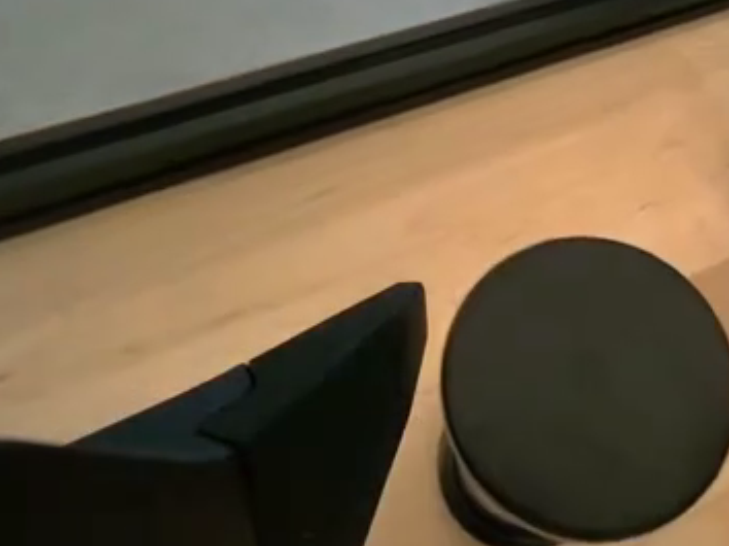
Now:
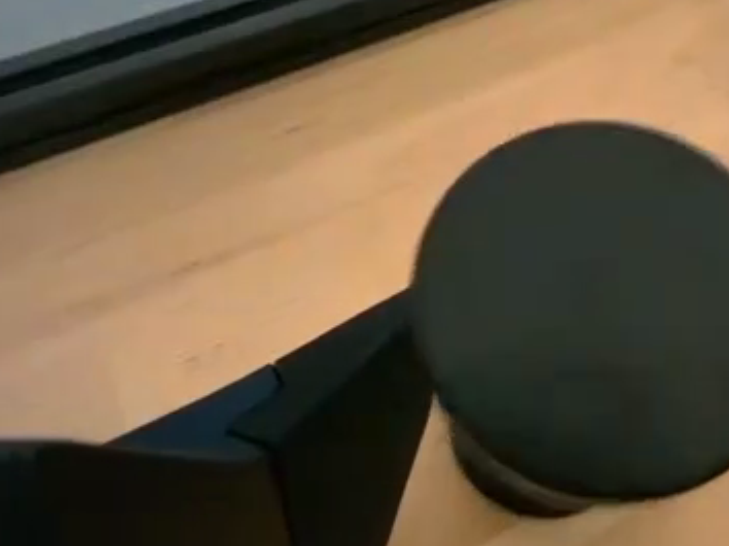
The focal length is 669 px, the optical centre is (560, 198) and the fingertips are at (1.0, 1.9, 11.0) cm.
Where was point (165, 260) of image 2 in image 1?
[210, 310]
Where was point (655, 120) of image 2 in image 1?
[643, 199]
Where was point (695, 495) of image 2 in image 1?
[646, 540]
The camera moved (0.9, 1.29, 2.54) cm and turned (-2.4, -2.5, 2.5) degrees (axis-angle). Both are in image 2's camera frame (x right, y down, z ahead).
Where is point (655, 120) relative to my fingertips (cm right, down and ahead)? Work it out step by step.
In image 1: (643, 199)
Lens distortion: small
With the camera's turn undone = (643, 199) rotated by (2.4, 2.5, -2.5) degrees = (672, 167)
Parallax in y = 167 - 120 = 47 px
Pixels from centre = 167 - 198 = -31 px
Depth = (focal length · move down - pixels from centre · move ahead) / parallax = (669 · 1.29 - (-31) · 2.54) / 47 = (863.01 - (-78.74)) / 47 = 941.75 / 47 = 20.0 cm
Right of the camera = (x - centre x) · depth / focal length = (655 - 560) · 20.0 / 669 = 2.8 cm
Down from the camera = (y - centre y) · depth / focal length = (120 - 198) · 20.0 / 669 = -2.3 cm
Offset = (right, down, depth) - fingertips = (2.8, -2.3, 20.0) - (1.0, 1.9, 11.0) = (1.8, -4.2, 9.0) cm
Would closing now pinch that exact spot? no
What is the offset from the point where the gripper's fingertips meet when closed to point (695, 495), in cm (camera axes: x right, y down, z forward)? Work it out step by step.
In image 1: (646, 540)
Lens distortion: small
With the camera's turn undone = (646, 540) rotated by (2.4, 2.5, -2.5) degrees = (688, 503)
Parallax in y = 503 - 495 = 8 px, too small to triangulate
Depth by eye ≈ 15.9 cm
Right of the camera = (x - centre x) · depth / focal length = (695 - 560) · 15.9 / 669 = 3.2 cm
Down from the camera = (y - centre y) · depth / focal length = (495 - 198) · 15.9 / 669 = 7.1 cm
Offset = (right, down, depth) - fingertips = (3.2, 7.1, 15.9) - (1.0, 1.9, 11.0) = (2.2, 5.2, 4.9) cm
Would closing now pinch that exact spot? no
